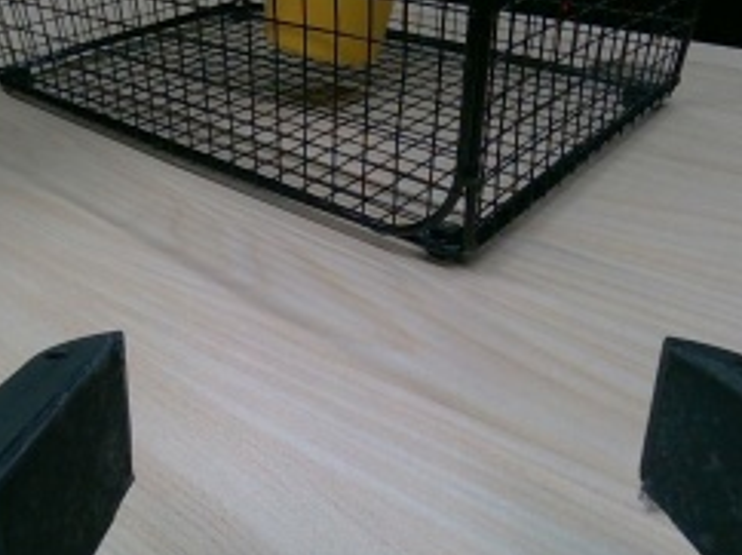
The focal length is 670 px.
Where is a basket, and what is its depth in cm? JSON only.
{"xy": [348, 142], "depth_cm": 31.3}
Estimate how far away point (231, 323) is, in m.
0.212
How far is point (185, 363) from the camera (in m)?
0.198
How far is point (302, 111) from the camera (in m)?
0.346
